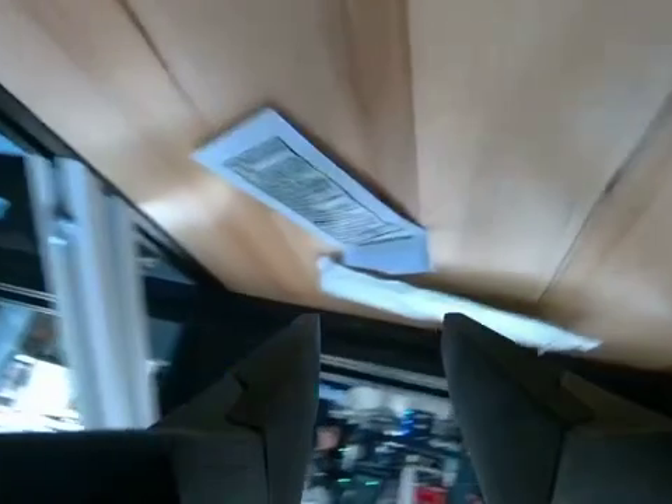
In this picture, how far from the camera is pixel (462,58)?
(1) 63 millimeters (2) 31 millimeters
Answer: 1
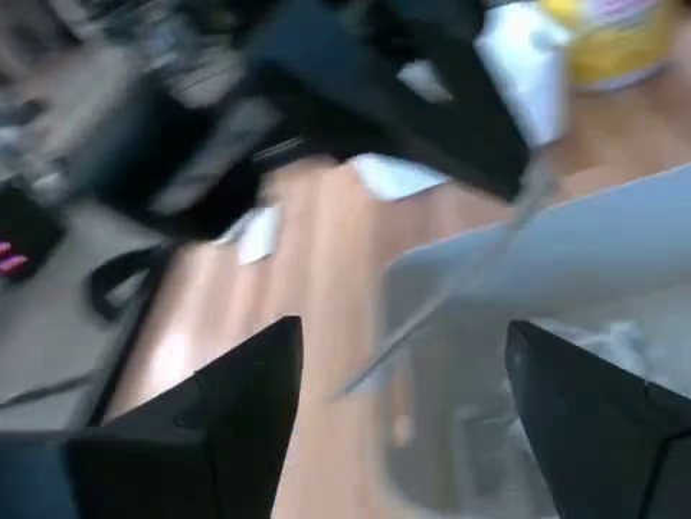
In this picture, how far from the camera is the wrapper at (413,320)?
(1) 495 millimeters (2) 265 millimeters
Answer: 2
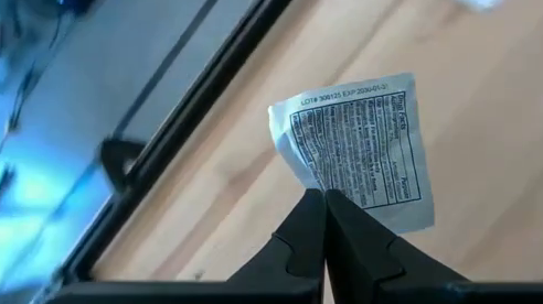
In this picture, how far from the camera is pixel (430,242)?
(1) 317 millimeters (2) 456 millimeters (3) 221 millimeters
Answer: 3
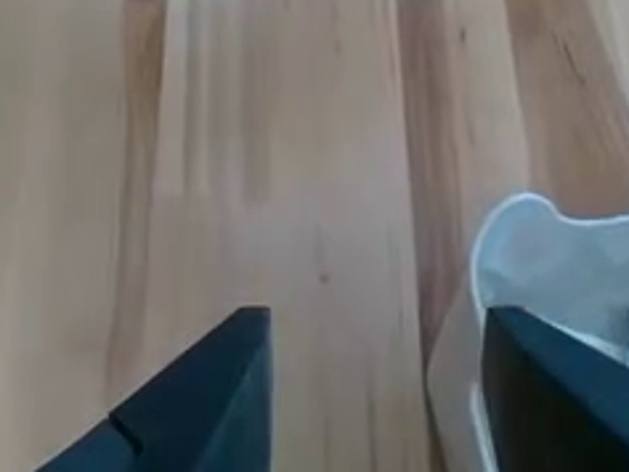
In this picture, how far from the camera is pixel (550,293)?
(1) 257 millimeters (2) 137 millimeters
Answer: 1
